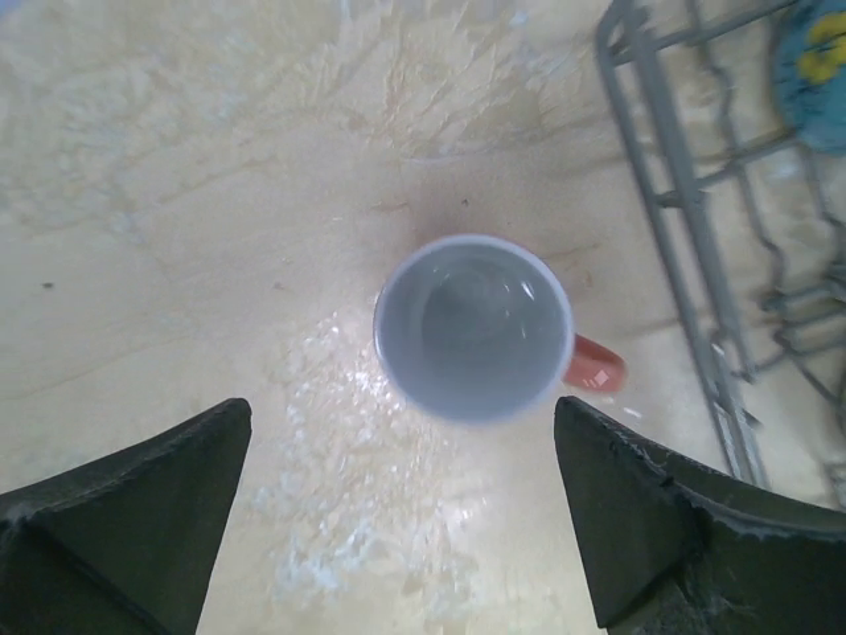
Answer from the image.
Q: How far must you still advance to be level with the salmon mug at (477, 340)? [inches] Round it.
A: 4 inches.
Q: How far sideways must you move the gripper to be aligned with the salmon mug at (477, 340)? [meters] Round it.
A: Something like 0.03 meters to the right.
